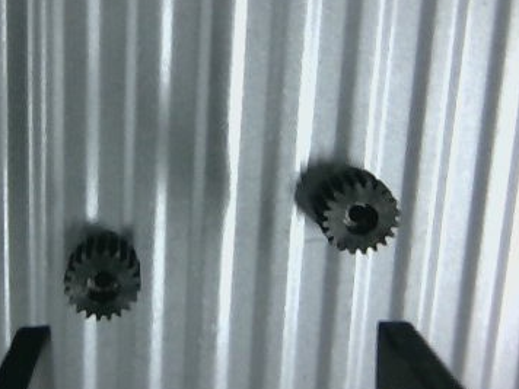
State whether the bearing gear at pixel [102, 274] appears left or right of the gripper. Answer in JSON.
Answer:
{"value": "left"}
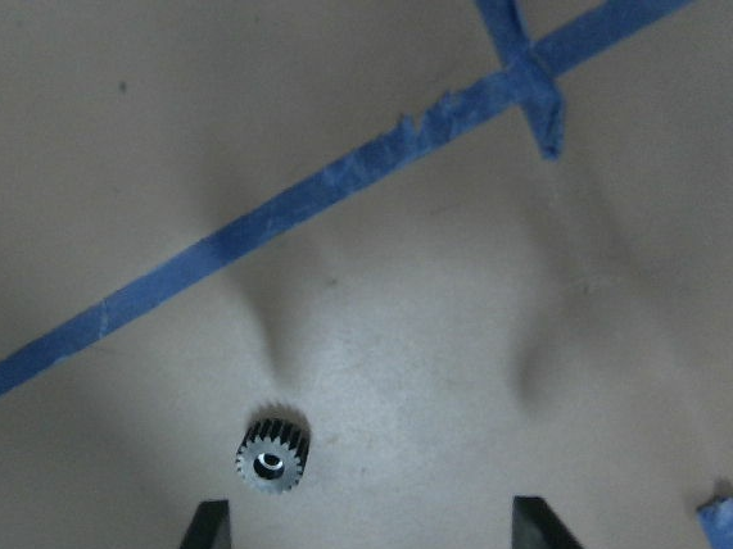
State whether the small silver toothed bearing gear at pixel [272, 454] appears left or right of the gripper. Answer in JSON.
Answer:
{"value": "left"}
